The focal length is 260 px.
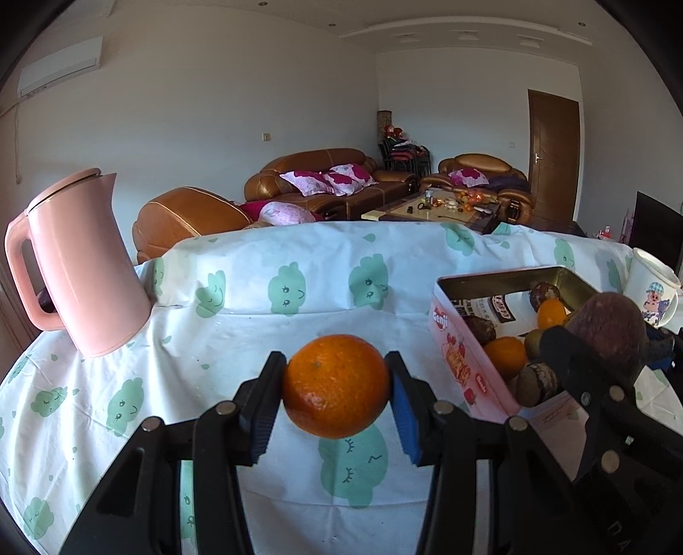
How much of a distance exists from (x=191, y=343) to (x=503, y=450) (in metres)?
0.265

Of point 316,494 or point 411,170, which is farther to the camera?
point 411,170

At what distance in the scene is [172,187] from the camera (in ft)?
5.953

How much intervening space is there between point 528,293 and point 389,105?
472.7 centimetres

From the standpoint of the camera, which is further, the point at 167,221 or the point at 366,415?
the point at 167,221

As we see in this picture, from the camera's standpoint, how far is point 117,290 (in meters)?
0.238

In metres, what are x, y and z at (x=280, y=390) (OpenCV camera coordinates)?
(-0.022, 0.040, 0.100)

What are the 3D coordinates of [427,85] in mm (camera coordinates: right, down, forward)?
(1531, -3366, 3048)

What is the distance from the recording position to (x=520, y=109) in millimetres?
2415

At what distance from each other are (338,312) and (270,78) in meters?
3.115

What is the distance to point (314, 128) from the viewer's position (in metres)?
2.864

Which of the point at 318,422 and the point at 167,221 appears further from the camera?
the point at 167,221

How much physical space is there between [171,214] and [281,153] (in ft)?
6.649

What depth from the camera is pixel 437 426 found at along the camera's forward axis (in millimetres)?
69

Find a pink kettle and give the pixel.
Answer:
(81, 265)

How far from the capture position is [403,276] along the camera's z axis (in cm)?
27.4

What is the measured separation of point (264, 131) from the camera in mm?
2361

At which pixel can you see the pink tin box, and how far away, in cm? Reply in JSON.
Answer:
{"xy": [465, 367], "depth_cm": 16.3}

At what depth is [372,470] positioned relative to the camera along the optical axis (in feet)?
0.425
